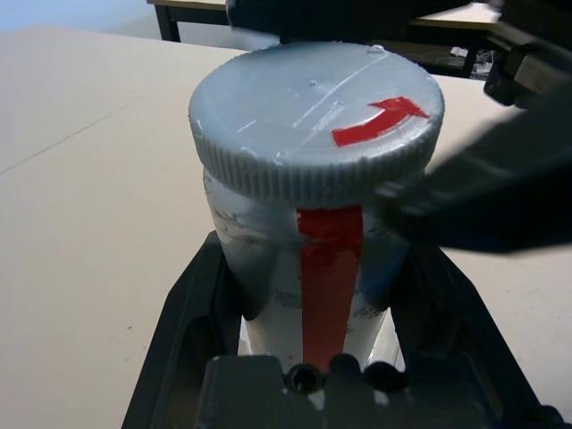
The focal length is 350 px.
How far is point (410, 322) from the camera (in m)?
0.090
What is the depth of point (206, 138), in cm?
6.6
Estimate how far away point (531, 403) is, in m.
0.061
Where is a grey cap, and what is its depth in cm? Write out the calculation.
Location: (307, 125)
Edge pixels: (192, 129), (442, 120)
Span in pixels = √((442 - 192)² + (129 - 120)²) = 250 px
True span ≈ 4.8 cm
Distance from the camera = focal length · true span / span in pixels = 350 · 4.8 / 250 = 6.7 cm
